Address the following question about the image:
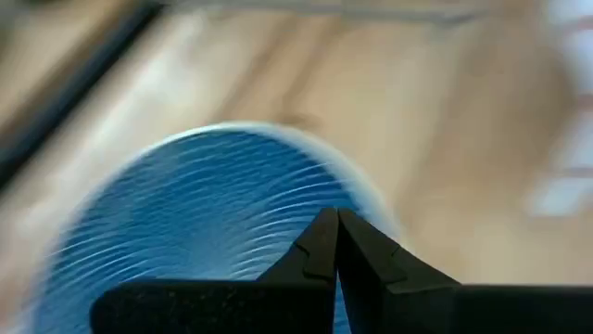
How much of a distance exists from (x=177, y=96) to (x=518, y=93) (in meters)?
0.272

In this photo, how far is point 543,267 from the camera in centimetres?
15.9

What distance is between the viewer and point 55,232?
23.3 centimetres

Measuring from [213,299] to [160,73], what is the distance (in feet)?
1.008

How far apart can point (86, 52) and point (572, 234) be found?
0.462 meters

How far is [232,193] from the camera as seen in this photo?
19.4 centimetres

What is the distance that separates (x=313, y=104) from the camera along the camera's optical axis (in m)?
0.237

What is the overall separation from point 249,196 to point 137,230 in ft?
0.252

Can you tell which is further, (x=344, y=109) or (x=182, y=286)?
(x=344, y=109)

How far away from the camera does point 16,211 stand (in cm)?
25.1

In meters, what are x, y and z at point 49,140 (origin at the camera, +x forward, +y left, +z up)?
(0.281, 0.237, 0.028)

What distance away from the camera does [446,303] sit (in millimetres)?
36

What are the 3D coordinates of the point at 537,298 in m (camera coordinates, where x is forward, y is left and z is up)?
(0.034, -0.027, -0.014)

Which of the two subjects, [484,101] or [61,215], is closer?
[484,101]

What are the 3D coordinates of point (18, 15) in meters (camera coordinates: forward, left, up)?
(0.410, 0.385, 0.213)

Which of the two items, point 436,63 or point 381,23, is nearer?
point 436,63

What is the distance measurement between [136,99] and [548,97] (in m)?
0.334

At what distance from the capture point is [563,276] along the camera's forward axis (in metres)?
0.155

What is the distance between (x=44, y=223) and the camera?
239 millimetres

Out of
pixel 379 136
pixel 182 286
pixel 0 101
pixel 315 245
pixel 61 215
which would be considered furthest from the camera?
pixel 0 101

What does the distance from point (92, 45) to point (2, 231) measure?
0.217 meters

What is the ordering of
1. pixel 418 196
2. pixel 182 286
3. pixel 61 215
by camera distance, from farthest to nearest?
pixel 61 215
pixel 418 196
pixel 182 286

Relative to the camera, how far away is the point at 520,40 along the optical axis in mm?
223
